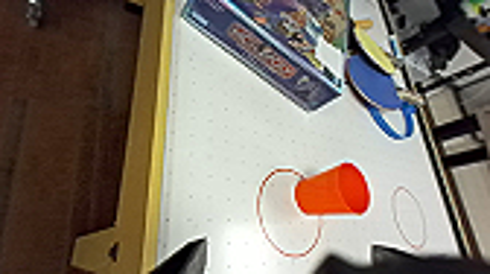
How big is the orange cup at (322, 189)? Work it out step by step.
Actual span ≈ 10.1 cm
Opposite edges: (296, 189), (366, 189)
Span in the image = 366 - 296 = 70 px
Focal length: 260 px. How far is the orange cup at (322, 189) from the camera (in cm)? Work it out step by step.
Distance = focal length × actual span / span in the image = 260 × 10.1 / 70 = 37.5 cm
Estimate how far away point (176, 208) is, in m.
0.30
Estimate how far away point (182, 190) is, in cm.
31.0
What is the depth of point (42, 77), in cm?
97.5
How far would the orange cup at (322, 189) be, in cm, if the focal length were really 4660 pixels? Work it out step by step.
Distance = focal length × actual span / span in the image = 4660 × 10.1 / 70 = 672.4 cm
